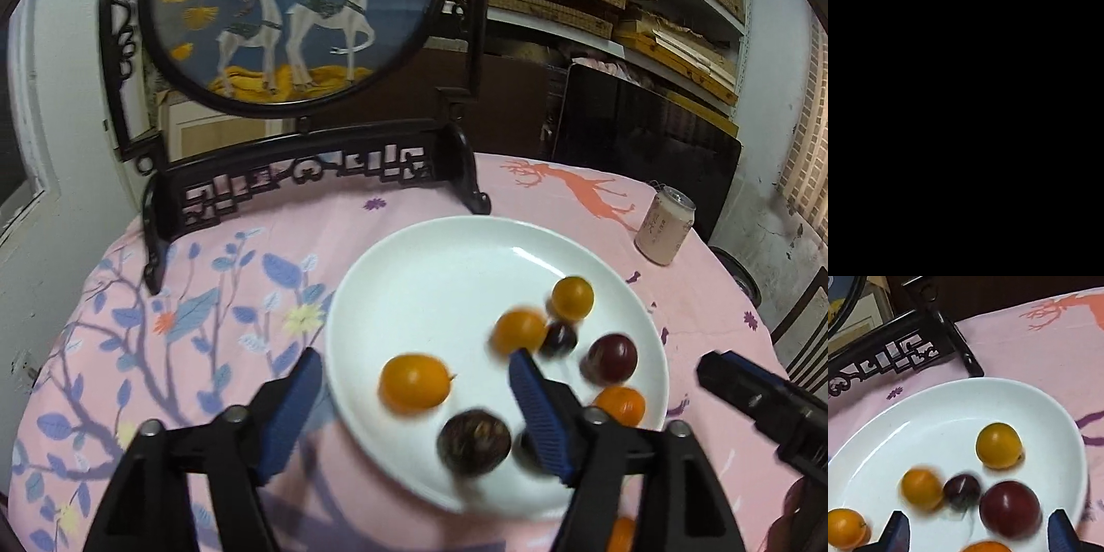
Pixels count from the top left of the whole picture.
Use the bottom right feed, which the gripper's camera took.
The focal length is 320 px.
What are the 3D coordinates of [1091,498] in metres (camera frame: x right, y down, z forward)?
(0.091, 0.061, 0.210)

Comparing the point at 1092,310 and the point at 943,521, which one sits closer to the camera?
the point at 943,521

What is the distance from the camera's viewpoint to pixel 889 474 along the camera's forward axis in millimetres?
310

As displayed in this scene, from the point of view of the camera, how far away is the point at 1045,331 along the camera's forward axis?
418 millimetres

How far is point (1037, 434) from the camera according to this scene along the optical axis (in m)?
0.260

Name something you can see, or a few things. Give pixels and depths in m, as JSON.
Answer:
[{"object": "plum", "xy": [1010, 509], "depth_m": 0.188}, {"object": "small dark cherry", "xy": [963, 491], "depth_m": 0.228}]

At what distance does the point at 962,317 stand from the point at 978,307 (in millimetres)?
73

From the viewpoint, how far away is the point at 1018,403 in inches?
11.27

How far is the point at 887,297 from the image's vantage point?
3.655ft

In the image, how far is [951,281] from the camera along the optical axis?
1.056 metres

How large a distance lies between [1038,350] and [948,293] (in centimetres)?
79.8

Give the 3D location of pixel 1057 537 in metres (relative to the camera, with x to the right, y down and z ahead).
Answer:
(0.033, 0.045, 0.106)

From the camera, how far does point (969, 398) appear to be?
0.323 metres

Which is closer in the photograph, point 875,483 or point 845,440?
point 875,483

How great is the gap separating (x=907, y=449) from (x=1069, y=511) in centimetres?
19.4

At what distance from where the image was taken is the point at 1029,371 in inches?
14.17

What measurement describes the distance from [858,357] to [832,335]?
0.166ft

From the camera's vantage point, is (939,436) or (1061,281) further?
(1061,281)
